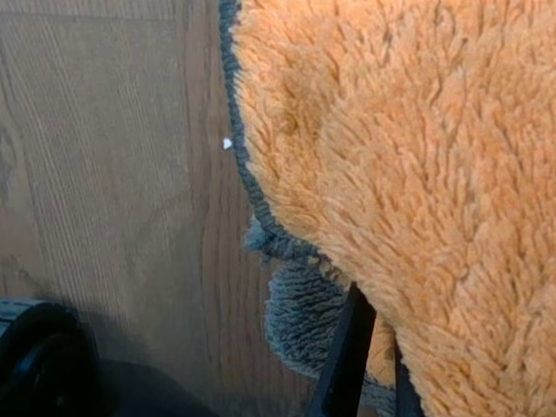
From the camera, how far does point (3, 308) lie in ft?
1.670

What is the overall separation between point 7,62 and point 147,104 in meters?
0.102

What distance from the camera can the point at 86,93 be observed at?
0.494m

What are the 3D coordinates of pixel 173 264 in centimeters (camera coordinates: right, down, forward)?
(-7.9, 4.5, 52.7)

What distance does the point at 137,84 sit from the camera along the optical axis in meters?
0.479

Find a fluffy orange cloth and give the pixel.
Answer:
(530,147)

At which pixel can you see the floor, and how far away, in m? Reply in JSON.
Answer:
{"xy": [24, 97], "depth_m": 0.510}

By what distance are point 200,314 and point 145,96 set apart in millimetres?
174

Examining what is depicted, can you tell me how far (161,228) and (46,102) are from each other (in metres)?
0.118

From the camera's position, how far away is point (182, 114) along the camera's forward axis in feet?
1.570

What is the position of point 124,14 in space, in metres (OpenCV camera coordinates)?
(-0.097, -0.127, 0.463)

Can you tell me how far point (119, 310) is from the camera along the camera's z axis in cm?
55.9

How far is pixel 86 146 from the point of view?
0.510 meters

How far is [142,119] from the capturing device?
489 millimetres

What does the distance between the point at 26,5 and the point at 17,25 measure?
1.6 centimetres

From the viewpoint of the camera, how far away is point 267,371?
0.538m
